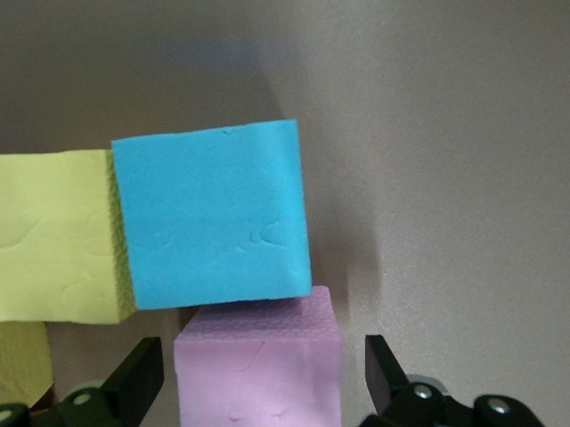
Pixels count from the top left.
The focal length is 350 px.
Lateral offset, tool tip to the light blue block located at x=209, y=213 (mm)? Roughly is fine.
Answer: 14 left
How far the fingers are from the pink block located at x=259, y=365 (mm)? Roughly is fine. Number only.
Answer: 48
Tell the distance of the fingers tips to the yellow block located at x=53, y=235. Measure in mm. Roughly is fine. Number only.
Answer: 99
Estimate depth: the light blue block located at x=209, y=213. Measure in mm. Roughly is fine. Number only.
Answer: 109
